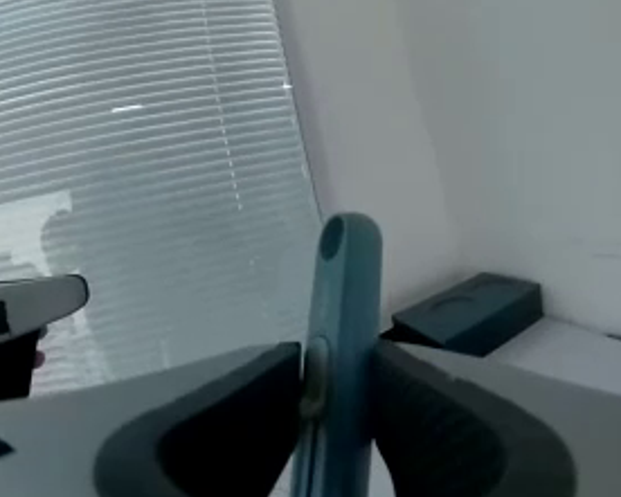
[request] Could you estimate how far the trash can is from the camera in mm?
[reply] I can't spot any trash can.
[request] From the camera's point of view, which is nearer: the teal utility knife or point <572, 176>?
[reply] Comparing the teal utility knife and point <572, 176>, the smaller distance from the camera belongs to the teal utility knife.
